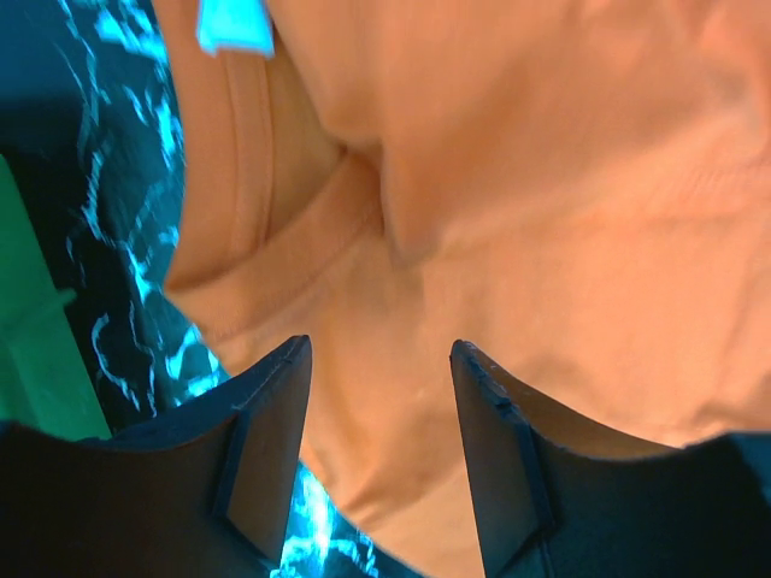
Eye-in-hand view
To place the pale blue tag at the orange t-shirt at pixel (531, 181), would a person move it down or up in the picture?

down

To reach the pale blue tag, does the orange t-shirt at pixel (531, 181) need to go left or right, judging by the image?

left

